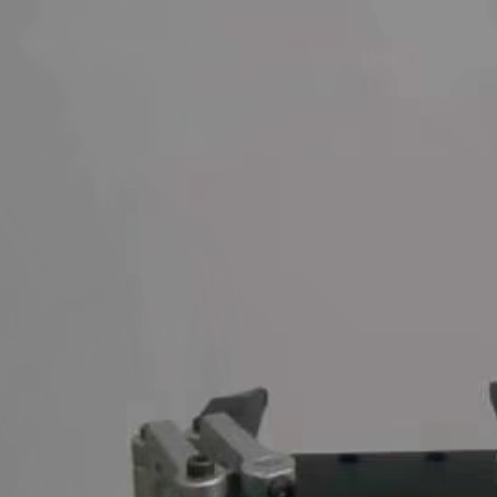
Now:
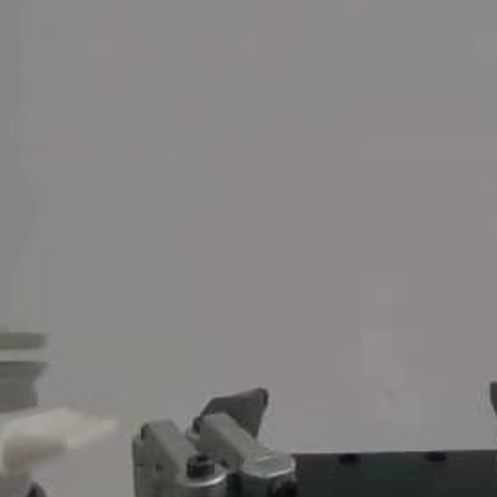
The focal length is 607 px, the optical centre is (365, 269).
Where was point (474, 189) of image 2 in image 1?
out of view
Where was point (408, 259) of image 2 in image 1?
out of view
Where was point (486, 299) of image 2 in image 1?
out of view
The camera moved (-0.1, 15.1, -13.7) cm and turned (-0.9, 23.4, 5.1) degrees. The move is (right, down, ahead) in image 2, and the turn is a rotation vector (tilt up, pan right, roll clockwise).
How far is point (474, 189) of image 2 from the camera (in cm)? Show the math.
In image 1: out of view, so can't triangulate
Depth ≈ 66.7 cm
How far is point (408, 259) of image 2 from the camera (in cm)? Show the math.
In image 1: out of view, so can't triangulate
Depth ≈ 65.7 cm
